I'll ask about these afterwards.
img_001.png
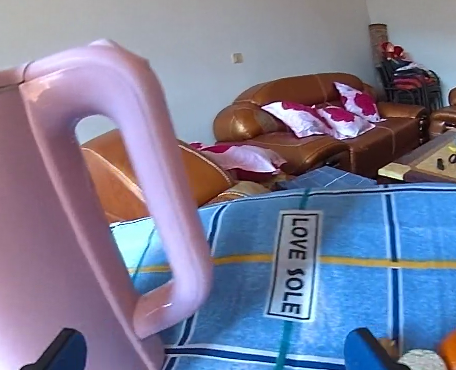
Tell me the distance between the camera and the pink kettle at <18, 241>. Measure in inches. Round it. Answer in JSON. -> {"value_in": 5}
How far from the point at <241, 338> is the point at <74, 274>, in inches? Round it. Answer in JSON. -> {"value_in": 5}
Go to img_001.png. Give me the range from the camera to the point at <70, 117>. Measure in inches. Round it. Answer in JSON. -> {"value_in": 5}
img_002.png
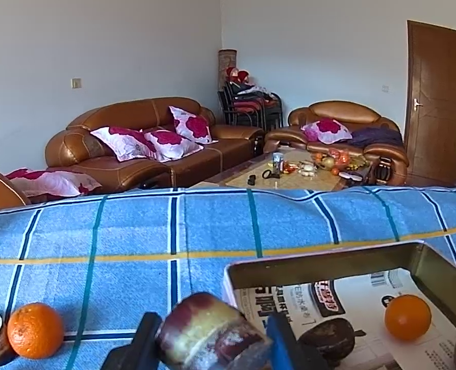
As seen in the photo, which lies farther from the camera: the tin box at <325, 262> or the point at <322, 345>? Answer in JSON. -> {"value": "tin box at <325, 262>"}
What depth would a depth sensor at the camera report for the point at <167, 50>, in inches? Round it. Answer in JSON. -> {"value_in": 132}
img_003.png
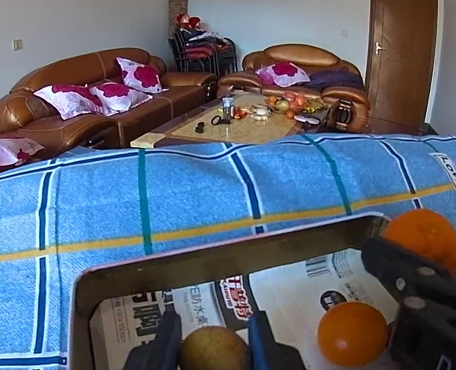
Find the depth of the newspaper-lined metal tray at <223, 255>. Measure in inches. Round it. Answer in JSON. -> {"value_in": 7}
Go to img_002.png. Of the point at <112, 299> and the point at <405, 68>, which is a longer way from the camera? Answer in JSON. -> {"value": "point at <405, 68>"}
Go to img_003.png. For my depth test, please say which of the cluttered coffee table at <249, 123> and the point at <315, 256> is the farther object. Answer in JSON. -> {"value": "cluttered coffee table at <249, 123>"}
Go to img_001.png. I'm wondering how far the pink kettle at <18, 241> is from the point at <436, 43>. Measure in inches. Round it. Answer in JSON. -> {"value_in": 176}
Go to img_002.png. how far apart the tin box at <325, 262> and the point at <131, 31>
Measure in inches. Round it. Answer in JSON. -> {"value_in": 128}
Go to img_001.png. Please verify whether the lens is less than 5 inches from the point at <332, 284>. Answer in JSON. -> {"value": false}
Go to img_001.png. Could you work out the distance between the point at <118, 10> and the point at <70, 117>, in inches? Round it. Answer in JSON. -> {"value_in": 88}
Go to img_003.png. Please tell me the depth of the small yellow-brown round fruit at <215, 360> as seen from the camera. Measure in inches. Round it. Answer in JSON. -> {"value_in": 4}
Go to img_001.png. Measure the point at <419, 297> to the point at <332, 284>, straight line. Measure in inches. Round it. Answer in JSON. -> {"value_in": 3}
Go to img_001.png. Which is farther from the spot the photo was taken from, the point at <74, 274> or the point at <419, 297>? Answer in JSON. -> {"value": "point at <419, 297>"}
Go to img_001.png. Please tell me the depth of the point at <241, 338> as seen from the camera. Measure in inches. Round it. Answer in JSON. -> {"value_in": 8}
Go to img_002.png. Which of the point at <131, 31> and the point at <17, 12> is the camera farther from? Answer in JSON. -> {"value": "point at <131, 31>"}
